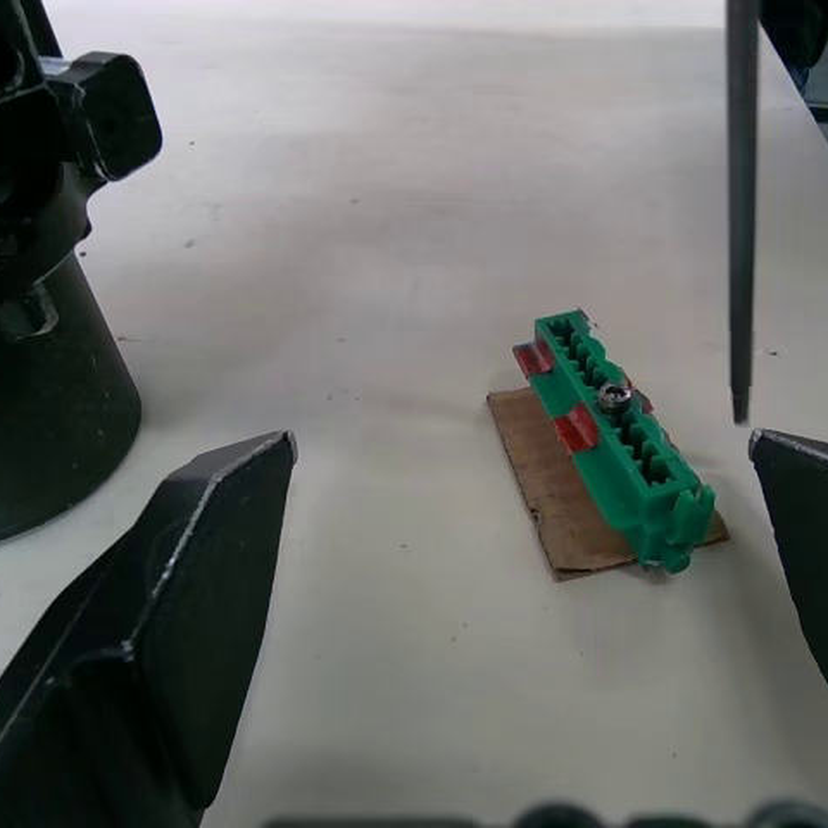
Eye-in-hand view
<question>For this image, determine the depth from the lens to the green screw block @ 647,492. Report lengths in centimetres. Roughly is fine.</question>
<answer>Around 9 cm.</answer>
